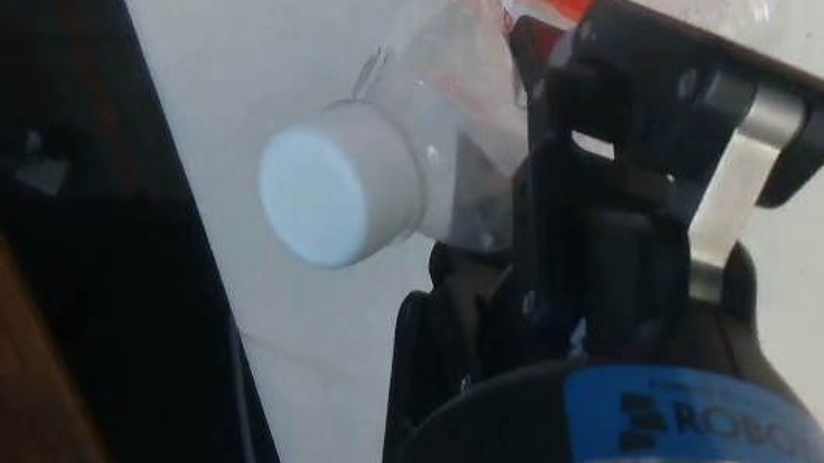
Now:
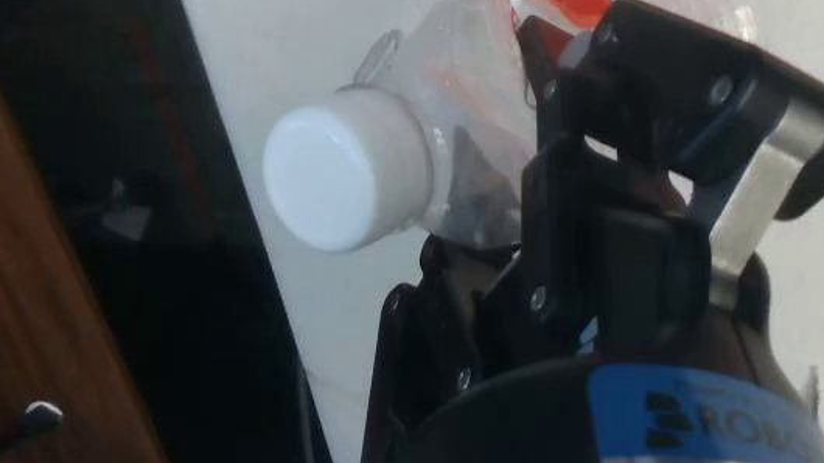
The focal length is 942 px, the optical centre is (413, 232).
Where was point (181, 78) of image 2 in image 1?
[99, 25]
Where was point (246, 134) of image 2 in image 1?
[175, 86]
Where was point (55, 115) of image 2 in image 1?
out of view
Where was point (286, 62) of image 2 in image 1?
[218, 11]
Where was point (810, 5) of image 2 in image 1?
out of view
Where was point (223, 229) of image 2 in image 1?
[146, 183]
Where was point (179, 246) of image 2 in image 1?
[100, 200]
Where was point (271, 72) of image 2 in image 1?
[201, 21]
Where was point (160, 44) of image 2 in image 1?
out of view
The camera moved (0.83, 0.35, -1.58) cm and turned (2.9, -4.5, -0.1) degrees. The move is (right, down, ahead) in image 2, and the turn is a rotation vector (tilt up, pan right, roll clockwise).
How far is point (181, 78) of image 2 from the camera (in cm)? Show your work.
Match in image 1: (99, 25)
Lens distortion: small
Without the rotation = (99, 25) rotated by (-2.9, 4.5, 0.1) degrees = (182, 78)
Disparity in x = 182 − 181 = 1 px, too small to triangulate
Depth by eye ≈ 159.4 cm
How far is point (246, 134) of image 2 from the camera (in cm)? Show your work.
Match in image 1: (175, 86)
Lens distortion: small
Without the rotation = (175, 86) rotated by (-2.9, 4.5, 0.1) degrees = (254, 136)
Disparity in x = 254 − 246 = 8 px, too small to triangulate
Depth by eye ≈ 63.0 cm
